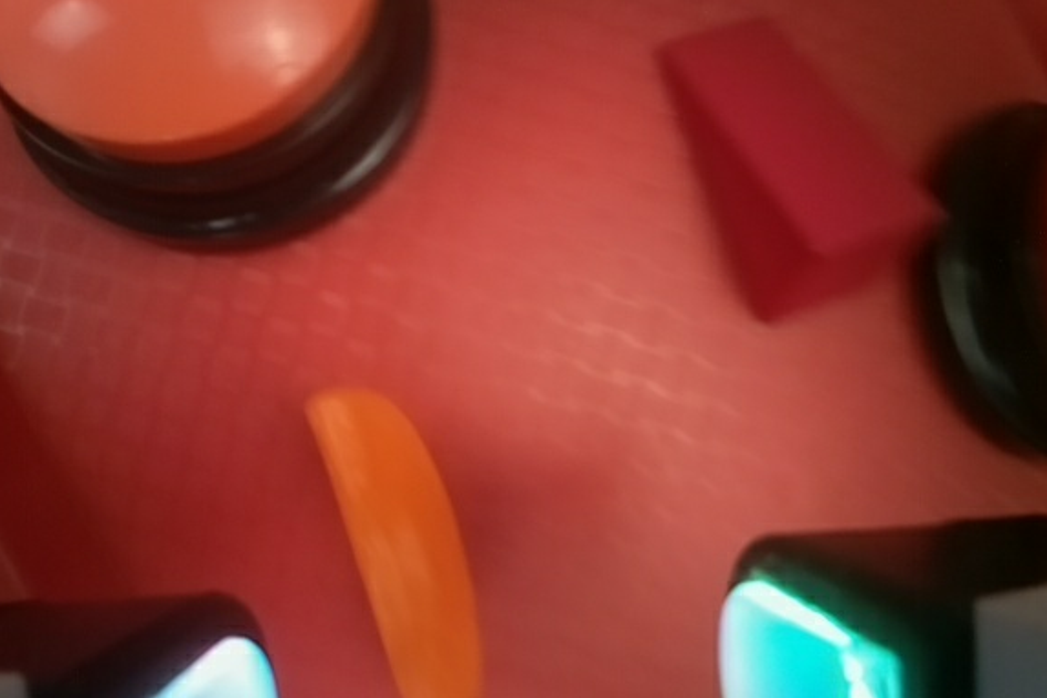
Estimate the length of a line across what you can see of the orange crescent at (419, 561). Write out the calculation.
Real size ≈ 1.9 cm
Endpoints: (363, 580), (465, 546)
Size in the image = √((465 − 363)² + (580 − 546)²) = 108 px
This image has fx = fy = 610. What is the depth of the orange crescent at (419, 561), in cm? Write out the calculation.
Distance = focal length × real size / size in the image = 610 × 1.9 / 108 = 10.7 cm
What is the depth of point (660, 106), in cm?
13.1
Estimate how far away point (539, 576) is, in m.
0.127
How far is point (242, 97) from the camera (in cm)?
9.2
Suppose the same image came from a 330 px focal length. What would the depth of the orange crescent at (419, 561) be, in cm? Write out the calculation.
Distance = focal length × real size / size in the image = 330 × 1.9 / 108 = 5.8 cm
